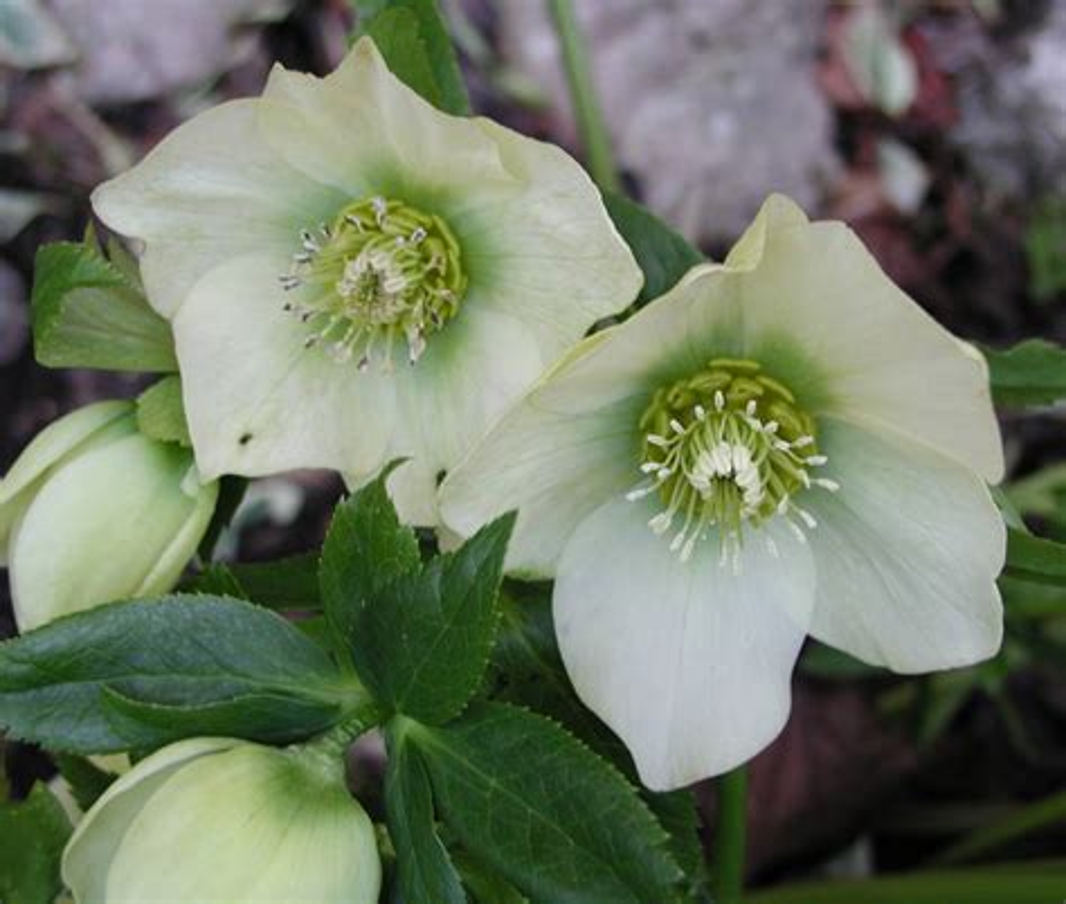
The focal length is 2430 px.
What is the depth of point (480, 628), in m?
0.267
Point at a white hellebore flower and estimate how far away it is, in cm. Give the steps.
Pixel: (752, 493)
Edges: (563, 655), (945, 331)
Size in pixels = sqrt((945 - 563)^2 + (655 - 331)^2) = 501 px
True size ≈ 5.9 cm
Depth = focal length * true size / size in pixels = 2430 * 5.9 / 501 = 28.6 cm
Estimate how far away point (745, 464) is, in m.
0.288
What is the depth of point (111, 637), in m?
0.278
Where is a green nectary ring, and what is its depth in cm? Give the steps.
Pixel: (727, 455)
Edges: (651, 527), (792, 394)
Size in pixels = sqrt((792 - 651)^2 + (527 - 394)^2) = 194 px
True size ≈ 2.3 cm
Depth = focal length * true size / size in pixels = 2430 * 2.3 / 194 = 28.8 cm
